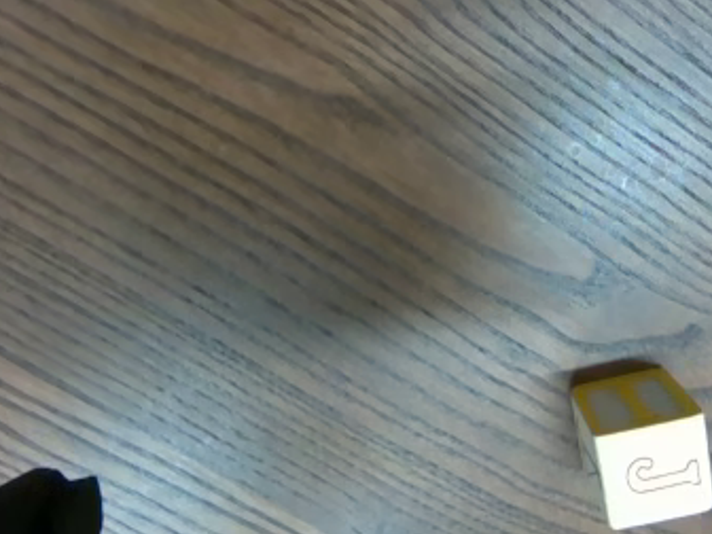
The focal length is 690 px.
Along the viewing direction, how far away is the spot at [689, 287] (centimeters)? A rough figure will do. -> ~19 cm
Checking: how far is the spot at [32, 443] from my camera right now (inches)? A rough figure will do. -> ~9 in
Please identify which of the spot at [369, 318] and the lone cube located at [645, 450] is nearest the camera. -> the lone cube located at [645, 450]
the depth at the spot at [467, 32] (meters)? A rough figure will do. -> ~0.18 m
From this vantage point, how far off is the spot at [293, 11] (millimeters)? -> ~180 mm
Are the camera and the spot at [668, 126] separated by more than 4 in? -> yes
